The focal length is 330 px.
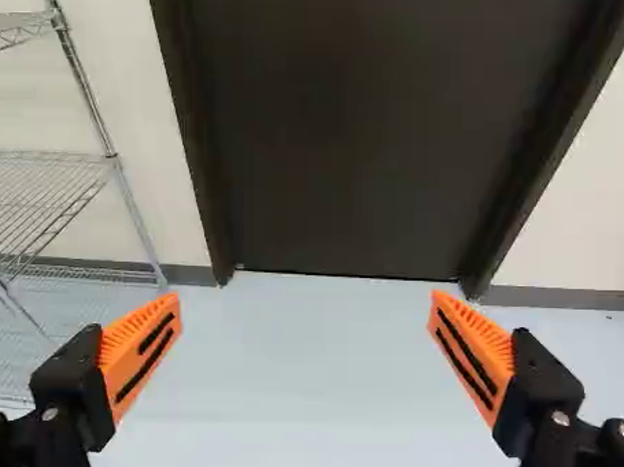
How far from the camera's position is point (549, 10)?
69.8 centimetres

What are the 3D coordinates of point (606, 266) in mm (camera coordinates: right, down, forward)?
(992, 110, 1123)

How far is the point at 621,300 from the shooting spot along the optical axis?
120.4cm

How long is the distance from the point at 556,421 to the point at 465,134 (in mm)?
923

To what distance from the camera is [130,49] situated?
2.456 feet

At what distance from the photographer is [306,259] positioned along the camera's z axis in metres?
1.24

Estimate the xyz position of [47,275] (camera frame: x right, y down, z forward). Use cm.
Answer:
(-102.2, 16.4, 121.8)

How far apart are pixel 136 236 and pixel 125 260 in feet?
0.49

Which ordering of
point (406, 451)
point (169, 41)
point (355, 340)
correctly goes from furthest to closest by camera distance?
point (355, 340), point (406, 451), point (169, 41)

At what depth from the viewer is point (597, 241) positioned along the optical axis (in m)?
1.06

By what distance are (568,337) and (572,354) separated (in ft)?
0.21

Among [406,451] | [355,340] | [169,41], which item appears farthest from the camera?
[355,340]

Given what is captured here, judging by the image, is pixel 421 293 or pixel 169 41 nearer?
pixel 169 41

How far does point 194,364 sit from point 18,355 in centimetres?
56.1

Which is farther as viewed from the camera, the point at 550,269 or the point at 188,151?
the point at 550,269

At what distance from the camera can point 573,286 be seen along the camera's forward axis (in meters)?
1.19

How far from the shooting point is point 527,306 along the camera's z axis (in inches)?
48.21

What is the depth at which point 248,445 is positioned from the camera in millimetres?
831

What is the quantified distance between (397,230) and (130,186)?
0.88 m

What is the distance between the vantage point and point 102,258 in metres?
1.18

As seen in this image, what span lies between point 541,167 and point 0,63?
1377 millimetres

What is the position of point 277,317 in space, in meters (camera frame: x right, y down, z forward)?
(-0.119, 0.285, 1.120)

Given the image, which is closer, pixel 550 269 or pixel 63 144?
pixel 63 144
